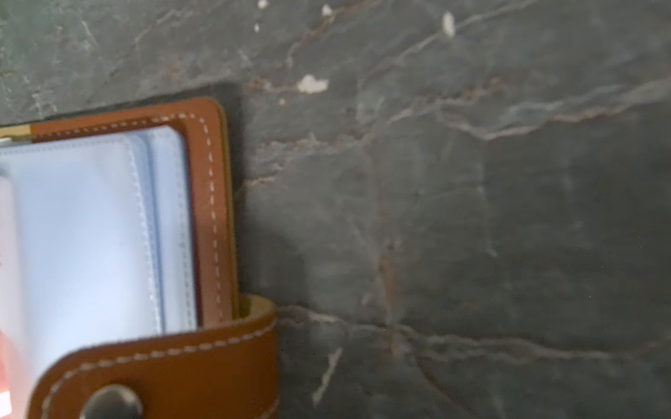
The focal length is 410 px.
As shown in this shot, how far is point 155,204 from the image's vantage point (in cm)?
8.5

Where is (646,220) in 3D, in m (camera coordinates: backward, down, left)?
(-0.082, 0.002, -0.050)

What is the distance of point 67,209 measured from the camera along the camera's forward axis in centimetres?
8.9

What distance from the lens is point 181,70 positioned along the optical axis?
0.09m

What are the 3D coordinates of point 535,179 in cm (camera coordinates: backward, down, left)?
(-8.3, -0.5, -3.4)

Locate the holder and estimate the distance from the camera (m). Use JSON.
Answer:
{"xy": [211, 204], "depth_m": 0.086}

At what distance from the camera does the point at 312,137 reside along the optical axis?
8.8cm

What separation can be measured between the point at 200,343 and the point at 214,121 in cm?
4.3

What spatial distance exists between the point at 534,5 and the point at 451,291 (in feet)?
0.16

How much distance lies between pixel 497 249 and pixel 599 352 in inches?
0.93

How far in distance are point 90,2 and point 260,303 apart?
8.2 centimetres

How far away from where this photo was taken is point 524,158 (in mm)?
83

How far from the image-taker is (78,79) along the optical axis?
0.09 metres

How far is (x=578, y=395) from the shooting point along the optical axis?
86 mm

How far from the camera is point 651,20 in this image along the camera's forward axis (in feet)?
0.26
